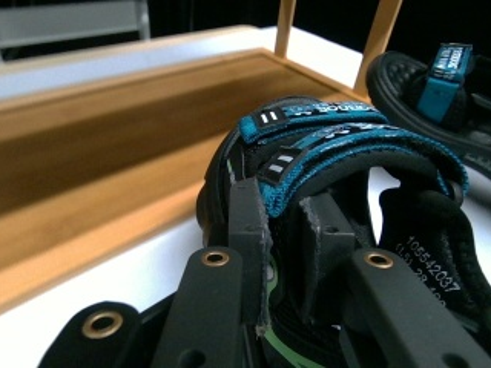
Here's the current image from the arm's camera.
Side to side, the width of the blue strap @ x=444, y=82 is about 0.023m.
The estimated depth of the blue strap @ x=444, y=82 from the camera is 0.236m.
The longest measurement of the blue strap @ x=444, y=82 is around 0.057m.
